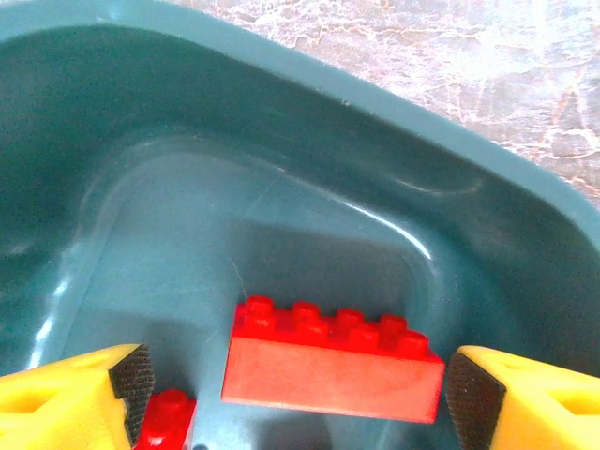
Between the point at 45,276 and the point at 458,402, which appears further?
the point at 45,276

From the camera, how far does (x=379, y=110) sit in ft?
0.221

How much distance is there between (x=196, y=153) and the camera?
0.402 ft

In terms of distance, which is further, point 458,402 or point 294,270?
point 294,270

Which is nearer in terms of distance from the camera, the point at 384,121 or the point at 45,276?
the point at 384,121

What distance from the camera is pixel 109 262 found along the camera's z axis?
0.413 feet

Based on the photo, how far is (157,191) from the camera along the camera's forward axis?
0.126 m

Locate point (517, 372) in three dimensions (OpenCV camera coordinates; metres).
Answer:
(0.045, 0.030, 0.074)

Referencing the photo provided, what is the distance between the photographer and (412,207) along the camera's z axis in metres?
0.116

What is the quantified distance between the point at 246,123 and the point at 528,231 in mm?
76

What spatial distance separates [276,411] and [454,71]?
14.1 centimetres

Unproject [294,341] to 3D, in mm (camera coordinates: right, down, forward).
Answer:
(0, 32, 102)

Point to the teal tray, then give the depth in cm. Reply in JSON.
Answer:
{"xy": [394, 123], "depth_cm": 6.8}

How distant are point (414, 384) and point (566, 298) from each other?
4.5 cm

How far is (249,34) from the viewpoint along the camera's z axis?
0.063 m

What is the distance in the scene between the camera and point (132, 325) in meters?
0.128

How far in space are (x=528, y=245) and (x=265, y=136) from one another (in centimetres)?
7.5

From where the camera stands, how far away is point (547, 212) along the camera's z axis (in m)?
0.076
